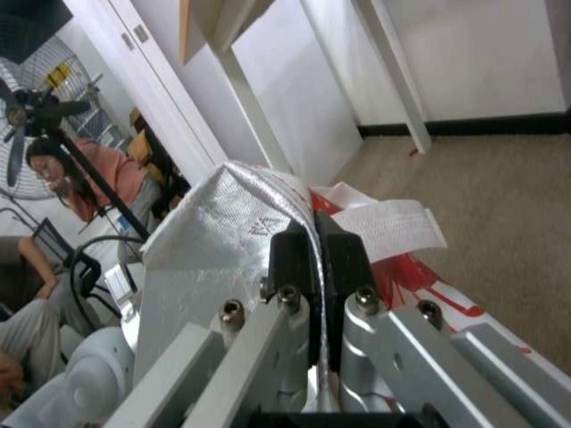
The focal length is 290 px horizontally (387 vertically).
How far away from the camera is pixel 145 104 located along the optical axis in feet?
3.895

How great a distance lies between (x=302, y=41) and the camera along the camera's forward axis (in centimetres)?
133.5

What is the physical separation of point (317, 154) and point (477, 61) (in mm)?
746

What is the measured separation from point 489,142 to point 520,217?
0.293 m

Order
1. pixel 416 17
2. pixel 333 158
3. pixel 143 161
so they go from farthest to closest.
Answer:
pixel 143 161, pixel 333 158, pixel 416 17

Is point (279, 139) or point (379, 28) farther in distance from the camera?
point (279, 139)

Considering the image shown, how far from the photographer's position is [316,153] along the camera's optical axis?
145.5 centimetres

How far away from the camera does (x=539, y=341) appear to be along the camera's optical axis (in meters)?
0.526

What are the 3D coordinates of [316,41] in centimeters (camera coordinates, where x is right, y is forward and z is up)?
(14.5, 136.8, 62.5)

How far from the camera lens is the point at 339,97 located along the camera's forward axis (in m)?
1.468

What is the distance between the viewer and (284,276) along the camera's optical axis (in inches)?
4.08

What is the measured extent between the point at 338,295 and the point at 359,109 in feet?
4.871

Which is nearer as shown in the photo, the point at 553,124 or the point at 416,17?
the point at 553,124

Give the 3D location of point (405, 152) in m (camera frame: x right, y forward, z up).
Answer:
(0.501, 1.205, 0.201)

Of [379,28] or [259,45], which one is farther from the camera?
[259,45]

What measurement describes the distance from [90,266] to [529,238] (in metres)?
2.688

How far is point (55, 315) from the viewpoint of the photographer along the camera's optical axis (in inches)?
58.23

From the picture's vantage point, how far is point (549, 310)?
54.7cm

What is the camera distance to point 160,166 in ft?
6.928

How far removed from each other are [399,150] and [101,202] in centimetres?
180.8

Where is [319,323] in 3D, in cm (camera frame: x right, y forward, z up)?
(1.2, 10.0, -2.8)

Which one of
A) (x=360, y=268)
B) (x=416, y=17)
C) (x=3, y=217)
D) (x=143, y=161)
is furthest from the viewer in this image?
(x=3, y=217)

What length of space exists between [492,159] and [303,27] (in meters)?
0.889
